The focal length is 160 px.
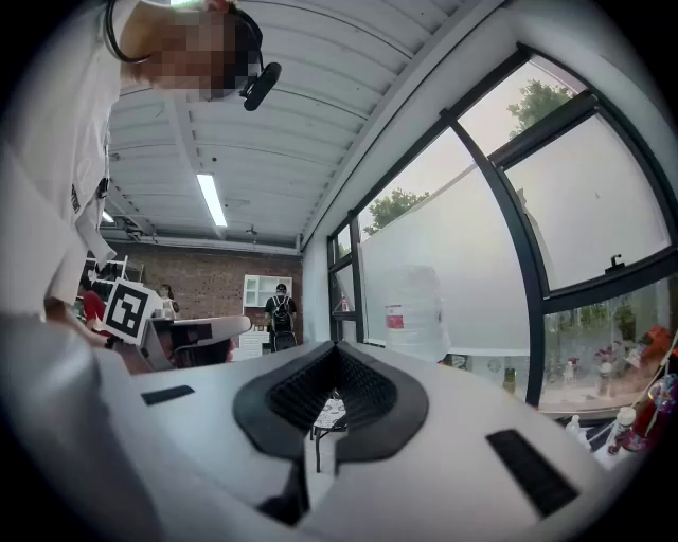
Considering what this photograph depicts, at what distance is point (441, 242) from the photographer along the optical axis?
1.061m

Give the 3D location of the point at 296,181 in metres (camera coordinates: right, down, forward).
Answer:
(-0.595, -1.176, 2.007)

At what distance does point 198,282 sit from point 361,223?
3.521m

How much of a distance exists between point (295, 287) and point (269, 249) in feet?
3.431

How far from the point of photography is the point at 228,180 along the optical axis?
177.4 centimetres

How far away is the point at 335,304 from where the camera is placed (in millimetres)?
2721

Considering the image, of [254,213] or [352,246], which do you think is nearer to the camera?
[352,246]

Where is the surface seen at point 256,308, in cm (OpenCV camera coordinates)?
(-175.7, 89.6, 312.2)

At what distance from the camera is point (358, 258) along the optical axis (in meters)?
2.076

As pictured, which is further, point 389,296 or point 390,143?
point 390,143

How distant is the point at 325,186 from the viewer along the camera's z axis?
2.159m

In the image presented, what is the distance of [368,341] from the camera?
1809mm

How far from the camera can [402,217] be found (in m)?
1.448

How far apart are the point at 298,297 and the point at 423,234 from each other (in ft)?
10.036

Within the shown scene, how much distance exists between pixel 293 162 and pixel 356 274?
5.277 ft

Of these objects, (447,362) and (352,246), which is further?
(352,246)

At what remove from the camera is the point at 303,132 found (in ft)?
4.375
